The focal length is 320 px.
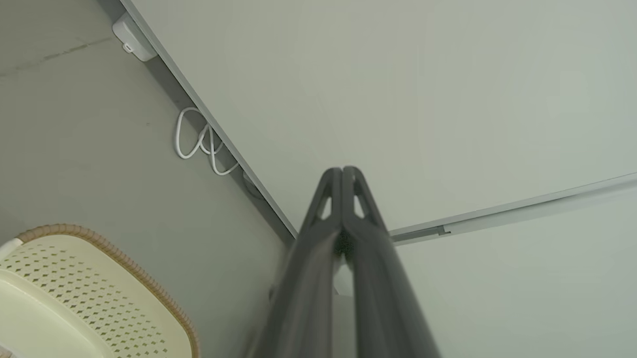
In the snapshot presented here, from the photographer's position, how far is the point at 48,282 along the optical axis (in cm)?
43.9

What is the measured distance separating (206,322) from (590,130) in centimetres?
93.8

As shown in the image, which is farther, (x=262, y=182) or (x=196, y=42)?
(x=262, y=182)

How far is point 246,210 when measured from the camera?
0.919 meters

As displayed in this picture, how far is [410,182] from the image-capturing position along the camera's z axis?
813mm

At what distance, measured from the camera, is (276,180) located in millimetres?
870

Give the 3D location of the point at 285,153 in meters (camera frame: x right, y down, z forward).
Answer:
(-0.079, -0.063, 0.808)

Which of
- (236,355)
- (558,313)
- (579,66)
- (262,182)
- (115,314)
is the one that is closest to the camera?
(115,314)

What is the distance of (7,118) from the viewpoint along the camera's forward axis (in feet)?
1.555

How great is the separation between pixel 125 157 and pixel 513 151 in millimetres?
831

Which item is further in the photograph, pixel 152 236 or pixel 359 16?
pixel 152 236

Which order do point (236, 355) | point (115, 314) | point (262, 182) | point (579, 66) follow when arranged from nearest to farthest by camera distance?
point (115, 314)
point (579, 66)
point (236, 355)
point (262, 182)

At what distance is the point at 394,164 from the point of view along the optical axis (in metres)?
0.782

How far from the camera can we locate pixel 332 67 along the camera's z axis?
2.135 feet

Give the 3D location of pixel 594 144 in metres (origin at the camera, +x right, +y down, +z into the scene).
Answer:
(0.641, -0.078, 0.663)

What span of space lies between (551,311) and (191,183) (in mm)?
1205

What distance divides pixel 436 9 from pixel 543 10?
197mm

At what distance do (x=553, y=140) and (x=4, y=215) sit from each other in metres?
0.994

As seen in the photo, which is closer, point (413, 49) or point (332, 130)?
point (413, 49)

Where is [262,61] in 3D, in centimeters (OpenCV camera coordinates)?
(-11.5, -24.6, 66.5)

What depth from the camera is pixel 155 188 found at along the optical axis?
2.210ft

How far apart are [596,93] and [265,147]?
0.753 meters

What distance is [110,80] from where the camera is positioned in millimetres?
640
